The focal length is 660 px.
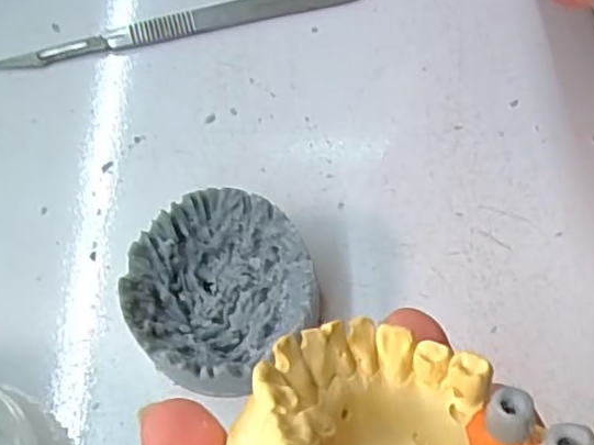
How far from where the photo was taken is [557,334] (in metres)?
0.192

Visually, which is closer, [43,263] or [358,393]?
[358,393]

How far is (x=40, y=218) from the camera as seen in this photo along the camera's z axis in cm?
21.2

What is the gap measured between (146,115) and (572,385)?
0.158 metres

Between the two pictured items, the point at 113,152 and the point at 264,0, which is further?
the point at 264,0

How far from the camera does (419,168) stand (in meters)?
0.216

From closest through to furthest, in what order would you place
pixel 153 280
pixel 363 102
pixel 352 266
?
pixel 153 280
pixel 352 266
pixel 363 102

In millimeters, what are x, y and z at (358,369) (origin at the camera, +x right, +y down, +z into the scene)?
(10, 25, 112)

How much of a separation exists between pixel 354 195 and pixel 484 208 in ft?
0.137

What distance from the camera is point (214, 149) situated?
22.1 cm

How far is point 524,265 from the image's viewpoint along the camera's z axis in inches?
7.91

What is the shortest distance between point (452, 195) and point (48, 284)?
0.425ft

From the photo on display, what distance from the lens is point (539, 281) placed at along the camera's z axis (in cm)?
19.9

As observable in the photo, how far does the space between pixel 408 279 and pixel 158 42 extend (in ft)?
0.410

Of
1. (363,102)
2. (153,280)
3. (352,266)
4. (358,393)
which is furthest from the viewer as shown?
(363,102)

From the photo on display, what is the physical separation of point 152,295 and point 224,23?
113 millimetres

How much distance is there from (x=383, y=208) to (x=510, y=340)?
5.5 cm

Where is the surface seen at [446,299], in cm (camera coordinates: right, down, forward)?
(4.4, 2.3, 19.6)

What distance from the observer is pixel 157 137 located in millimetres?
224

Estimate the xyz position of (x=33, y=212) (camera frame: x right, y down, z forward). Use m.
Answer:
(-0.085, -0.003, 0.213)

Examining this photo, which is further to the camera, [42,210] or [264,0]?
[264,0]

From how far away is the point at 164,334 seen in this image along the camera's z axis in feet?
0.578

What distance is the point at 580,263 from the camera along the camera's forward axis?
7.90 inches
